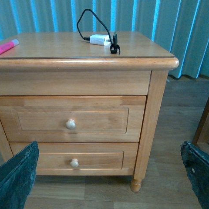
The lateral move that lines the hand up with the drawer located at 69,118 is 6.7cm left.
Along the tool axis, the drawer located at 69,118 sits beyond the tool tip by 29.5cm.
